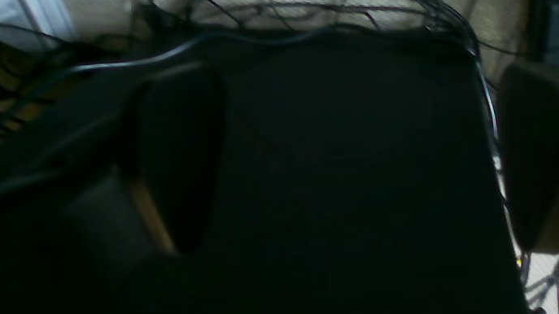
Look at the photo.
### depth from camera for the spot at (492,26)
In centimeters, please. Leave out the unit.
57.2

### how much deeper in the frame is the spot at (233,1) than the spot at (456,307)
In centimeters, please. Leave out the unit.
42.9

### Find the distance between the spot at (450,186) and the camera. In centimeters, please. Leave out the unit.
34.0

